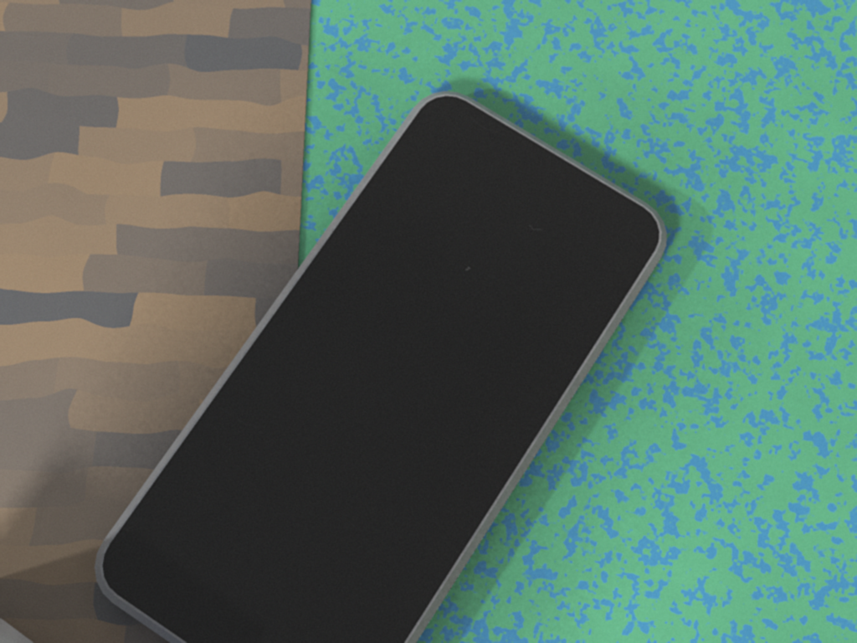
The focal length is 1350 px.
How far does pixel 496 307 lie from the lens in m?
0.31

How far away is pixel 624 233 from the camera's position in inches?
12.31

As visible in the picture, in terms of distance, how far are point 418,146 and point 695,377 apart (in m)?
0.08

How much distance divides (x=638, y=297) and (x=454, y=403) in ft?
0.17

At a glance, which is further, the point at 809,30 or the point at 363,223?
the point at 809,30

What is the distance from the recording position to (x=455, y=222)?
0.31 metres

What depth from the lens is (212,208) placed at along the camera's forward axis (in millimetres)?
322

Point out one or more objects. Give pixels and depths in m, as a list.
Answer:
- phone [387,393]: 0.301 m

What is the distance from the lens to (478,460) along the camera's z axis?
0.30 meters

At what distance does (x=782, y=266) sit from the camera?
0.32 m

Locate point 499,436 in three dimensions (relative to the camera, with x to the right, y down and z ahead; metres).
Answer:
(0.016, 0.025, 0.299)

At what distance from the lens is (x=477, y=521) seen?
29.4 cm

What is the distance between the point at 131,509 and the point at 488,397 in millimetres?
82

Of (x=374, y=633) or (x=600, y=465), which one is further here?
(x=600, y=465)

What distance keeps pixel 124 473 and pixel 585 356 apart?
4.21 inches

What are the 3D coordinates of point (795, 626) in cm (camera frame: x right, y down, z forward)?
(8.1, 6.7, 29.7)

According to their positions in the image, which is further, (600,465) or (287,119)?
(287,119)

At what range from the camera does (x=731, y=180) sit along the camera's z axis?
1.072 feet
